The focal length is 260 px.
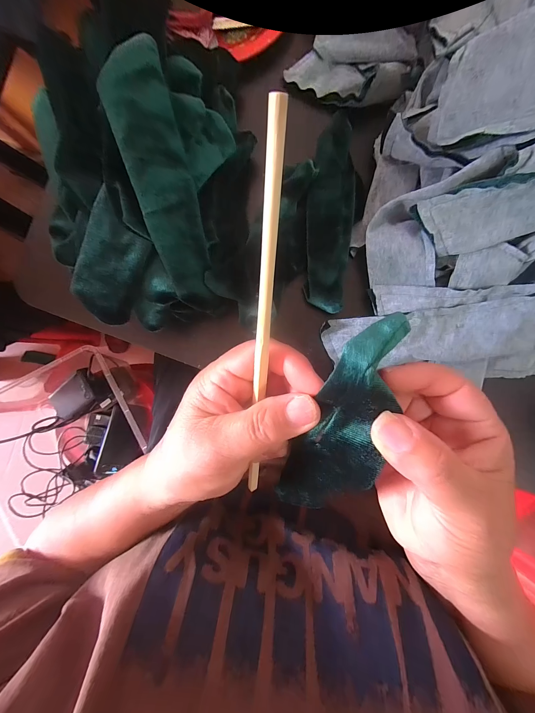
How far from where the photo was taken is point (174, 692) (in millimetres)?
135

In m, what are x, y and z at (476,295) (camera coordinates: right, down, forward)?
(0.183, -0.054, 0.230)

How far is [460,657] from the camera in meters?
0.154

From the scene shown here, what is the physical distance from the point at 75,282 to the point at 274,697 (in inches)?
11.15

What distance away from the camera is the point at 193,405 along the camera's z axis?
0.147 m

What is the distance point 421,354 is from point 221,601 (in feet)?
0.776

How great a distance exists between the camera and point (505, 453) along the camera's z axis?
0.433ft

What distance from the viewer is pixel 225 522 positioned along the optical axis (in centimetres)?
20.9

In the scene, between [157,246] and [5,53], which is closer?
[157,246]

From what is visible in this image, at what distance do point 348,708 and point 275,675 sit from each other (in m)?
0.040

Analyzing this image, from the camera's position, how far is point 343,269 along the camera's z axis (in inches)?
9.54

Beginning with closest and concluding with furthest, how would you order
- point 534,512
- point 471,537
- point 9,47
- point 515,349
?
point 471,537, point 515,349, point 9,47, point 534,512

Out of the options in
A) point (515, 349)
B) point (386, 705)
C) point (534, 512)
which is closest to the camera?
point (386, 705)

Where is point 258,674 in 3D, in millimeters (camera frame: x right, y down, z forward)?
(-5, 178, 147)

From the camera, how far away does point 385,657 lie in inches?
6.03

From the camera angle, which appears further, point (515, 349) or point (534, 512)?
point (534, 512)

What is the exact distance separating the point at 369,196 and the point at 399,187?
0.085ft

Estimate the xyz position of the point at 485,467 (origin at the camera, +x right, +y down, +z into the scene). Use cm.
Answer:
(10.9, 5.5, 13.0)

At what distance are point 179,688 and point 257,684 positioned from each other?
0.042m

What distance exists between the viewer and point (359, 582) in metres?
0.179

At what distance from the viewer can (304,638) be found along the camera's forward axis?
0.530ft

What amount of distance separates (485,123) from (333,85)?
0.505ft

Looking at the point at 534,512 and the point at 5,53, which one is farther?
the point at 534,512
